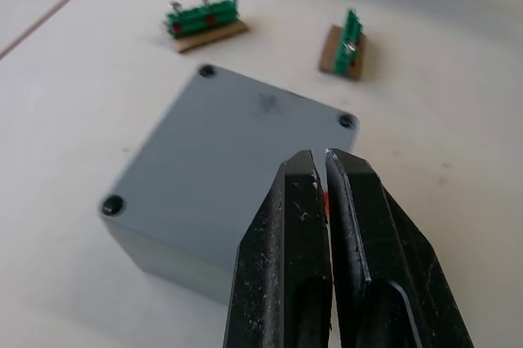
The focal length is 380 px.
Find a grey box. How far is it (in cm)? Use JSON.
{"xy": [190, 194], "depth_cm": 12.9}
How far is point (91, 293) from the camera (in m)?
0.155
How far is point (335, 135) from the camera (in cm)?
15.1
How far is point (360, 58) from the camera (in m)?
0.253
